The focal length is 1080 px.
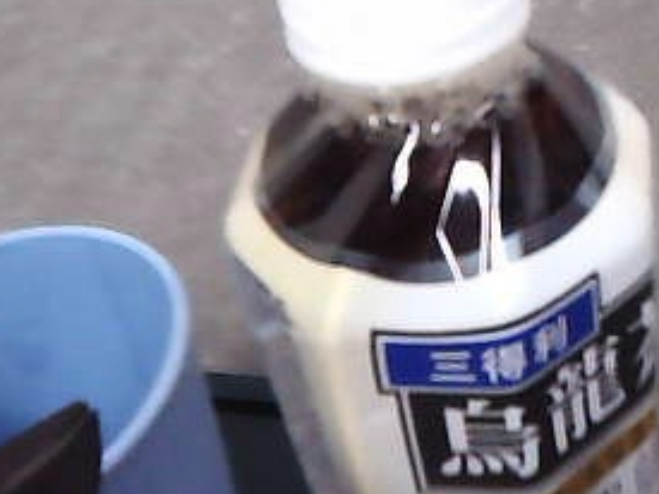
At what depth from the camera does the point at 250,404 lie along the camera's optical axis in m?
0.343

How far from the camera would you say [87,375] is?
269 mm

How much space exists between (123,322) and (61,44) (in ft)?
0.999

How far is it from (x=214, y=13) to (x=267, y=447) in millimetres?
259

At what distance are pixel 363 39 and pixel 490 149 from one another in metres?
0.022

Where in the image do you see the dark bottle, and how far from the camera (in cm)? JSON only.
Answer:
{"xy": [470, 300], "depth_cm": 13.2}

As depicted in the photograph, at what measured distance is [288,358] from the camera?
15.5 cm

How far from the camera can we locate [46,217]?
0.432 m

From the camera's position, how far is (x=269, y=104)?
18.03 inches

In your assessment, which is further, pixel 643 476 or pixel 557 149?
pixel 643 476

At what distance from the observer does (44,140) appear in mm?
468

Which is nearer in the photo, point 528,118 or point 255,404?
point 528,118

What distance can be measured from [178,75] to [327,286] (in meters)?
0.365

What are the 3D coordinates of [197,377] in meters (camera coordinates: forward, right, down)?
(0.227, -0.027, 0.027)

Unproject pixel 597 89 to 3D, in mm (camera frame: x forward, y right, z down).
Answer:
(149, 38, -22)

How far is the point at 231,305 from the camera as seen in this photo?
0.378m

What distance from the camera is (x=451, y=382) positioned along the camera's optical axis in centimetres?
14.0

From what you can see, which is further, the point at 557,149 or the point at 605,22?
the point at 605,22
